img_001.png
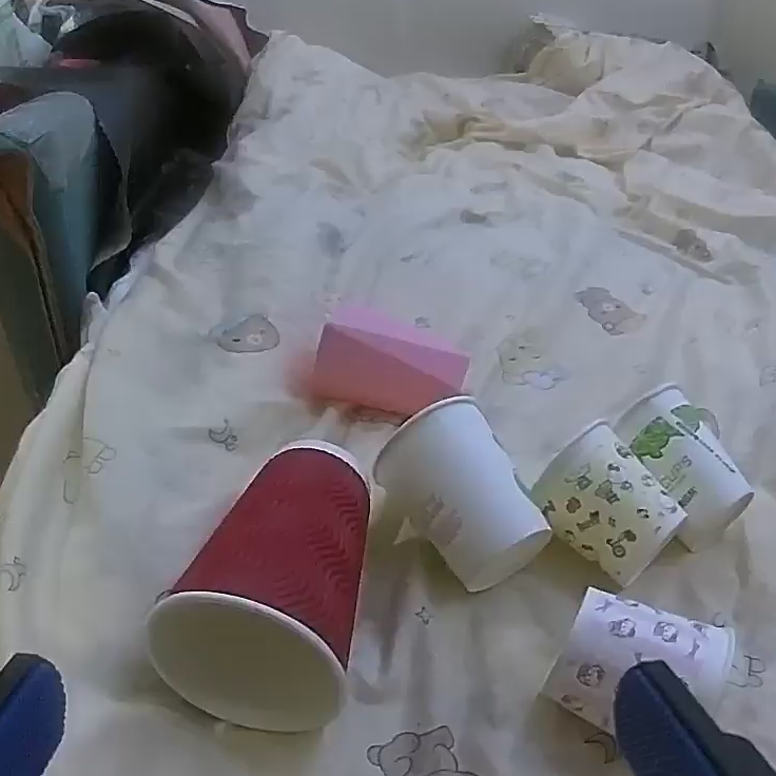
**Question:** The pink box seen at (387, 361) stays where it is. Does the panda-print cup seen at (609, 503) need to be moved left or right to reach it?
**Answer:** left

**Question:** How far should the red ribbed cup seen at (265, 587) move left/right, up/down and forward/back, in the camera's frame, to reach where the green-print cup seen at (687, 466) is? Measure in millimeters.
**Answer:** right 223 mm, up 47 mm, forward 88 mm

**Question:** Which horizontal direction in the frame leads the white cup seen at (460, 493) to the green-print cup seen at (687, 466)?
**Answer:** right

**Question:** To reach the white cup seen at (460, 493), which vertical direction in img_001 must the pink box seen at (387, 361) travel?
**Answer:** down

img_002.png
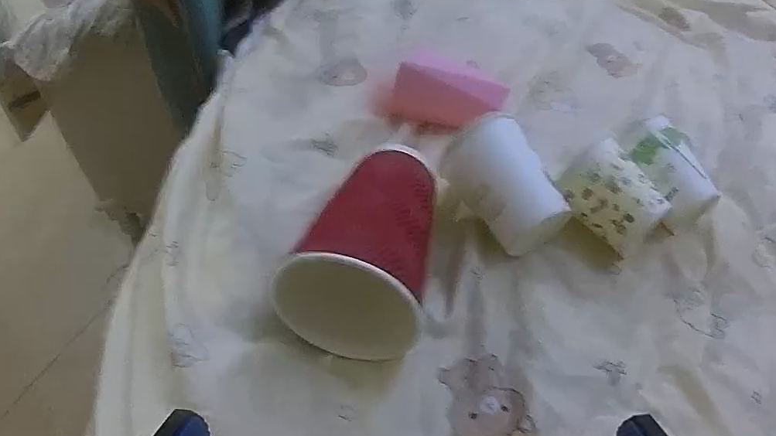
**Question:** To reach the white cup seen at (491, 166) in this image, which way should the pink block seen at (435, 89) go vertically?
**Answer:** down

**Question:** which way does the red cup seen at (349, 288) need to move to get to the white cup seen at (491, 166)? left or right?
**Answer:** right

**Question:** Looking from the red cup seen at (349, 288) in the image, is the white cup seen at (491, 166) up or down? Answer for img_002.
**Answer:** up

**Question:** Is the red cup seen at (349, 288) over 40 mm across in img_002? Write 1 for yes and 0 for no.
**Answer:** 1

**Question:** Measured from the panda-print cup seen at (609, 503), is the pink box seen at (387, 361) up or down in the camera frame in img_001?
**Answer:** up

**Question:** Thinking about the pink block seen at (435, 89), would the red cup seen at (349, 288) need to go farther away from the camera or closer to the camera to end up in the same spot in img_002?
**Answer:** farther

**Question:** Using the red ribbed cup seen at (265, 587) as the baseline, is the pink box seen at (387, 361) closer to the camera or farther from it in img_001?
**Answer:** farther

